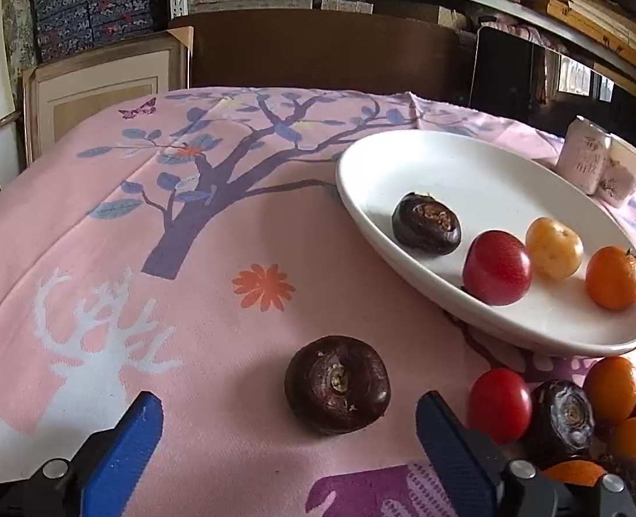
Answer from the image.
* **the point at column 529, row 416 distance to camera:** 12cm
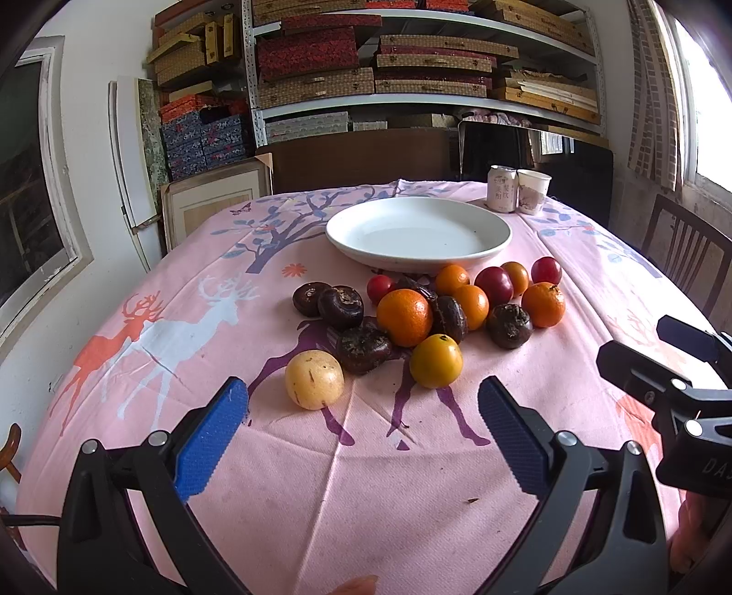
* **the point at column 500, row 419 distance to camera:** 9cm
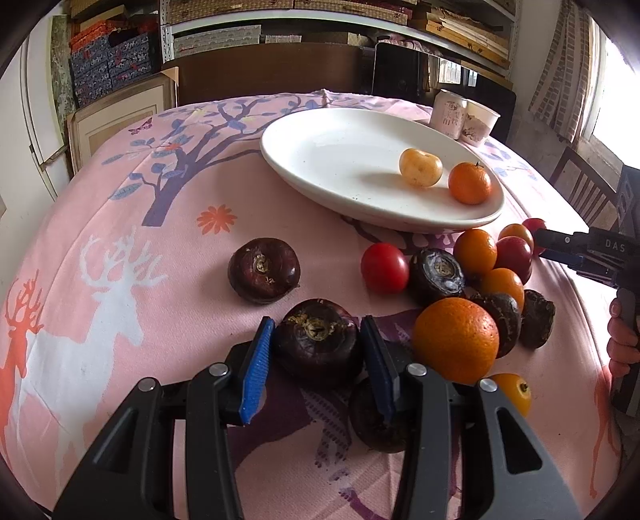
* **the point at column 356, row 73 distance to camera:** 87cm
